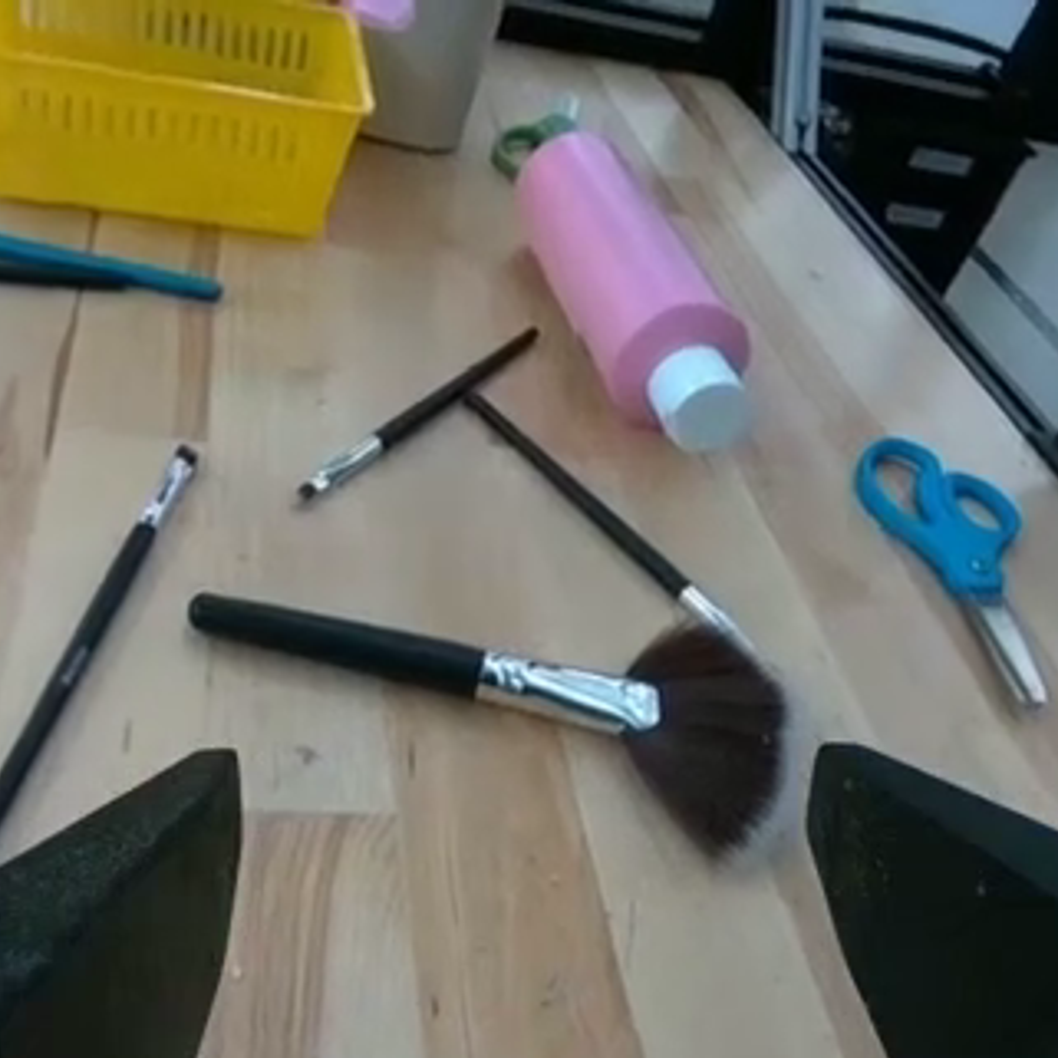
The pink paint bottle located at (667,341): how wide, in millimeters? I'd say 45 millimeters.
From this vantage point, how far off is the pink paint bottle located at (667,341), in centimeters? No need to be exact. Somewhere near 34 centimeters.
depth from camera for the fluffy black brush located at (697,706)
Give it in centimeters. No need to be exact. 26 centimeters from the camera.
